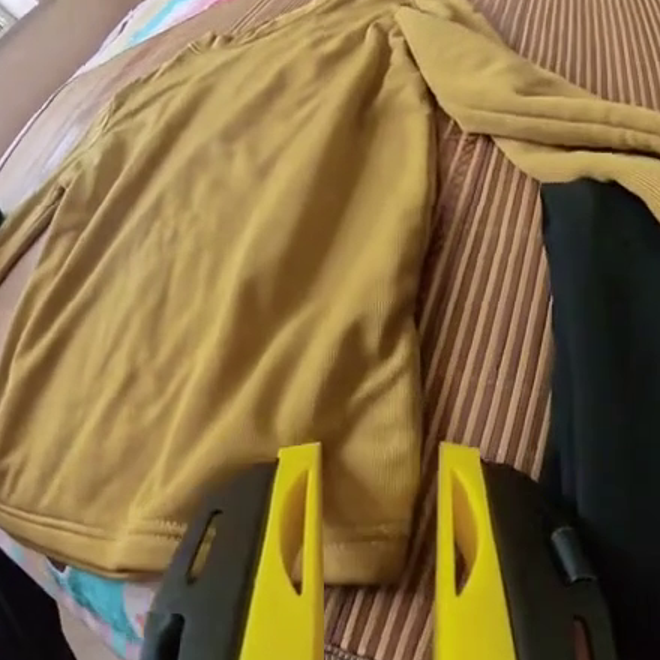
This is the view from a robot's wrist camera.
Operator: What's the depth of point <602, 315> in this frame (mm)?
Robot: 126
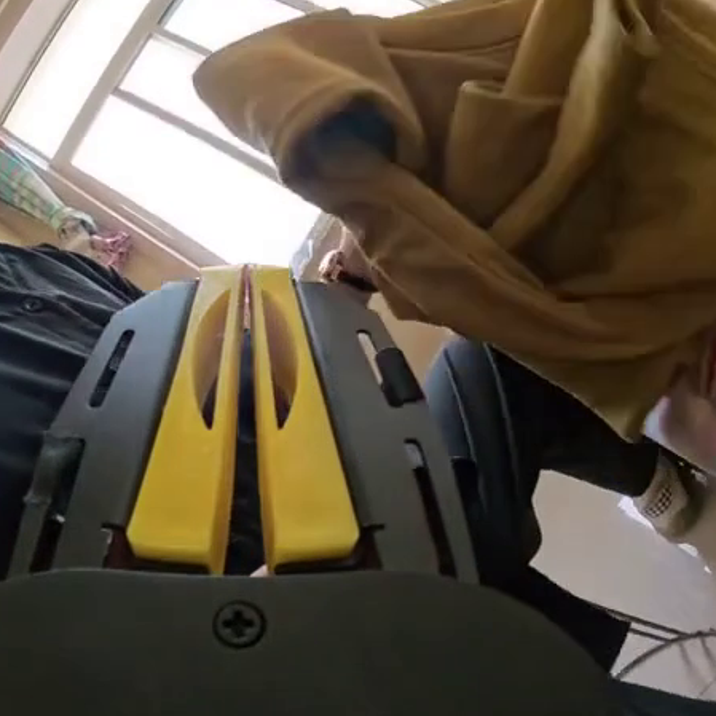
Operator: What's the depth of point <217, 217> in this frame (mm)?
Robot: 2074
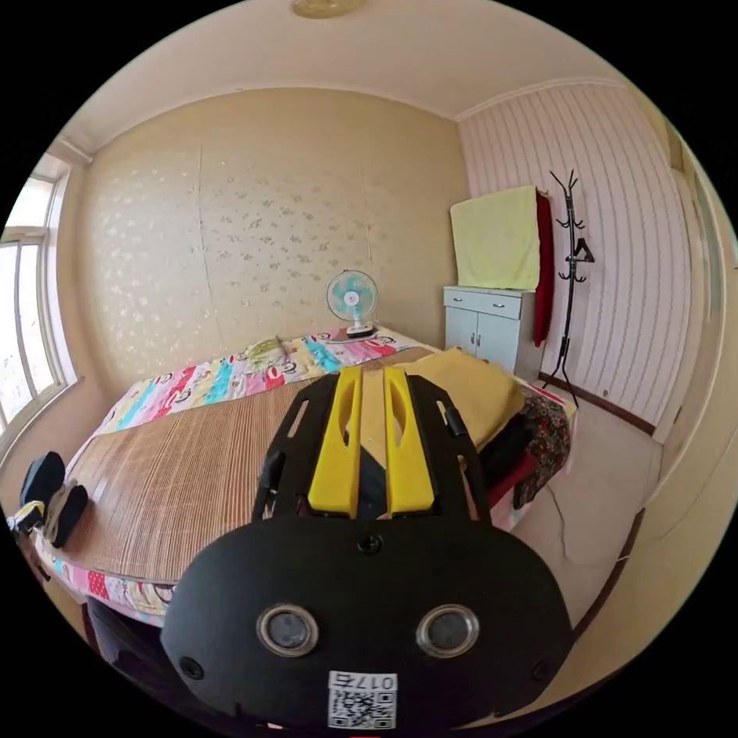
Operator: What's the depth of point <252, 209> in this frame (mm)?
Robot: 1356
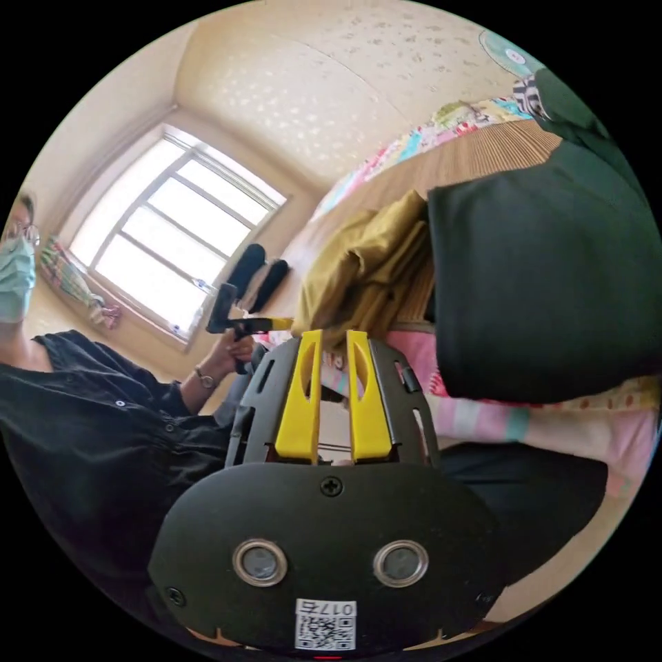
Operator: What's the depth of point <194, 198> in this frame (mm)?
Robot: 1554
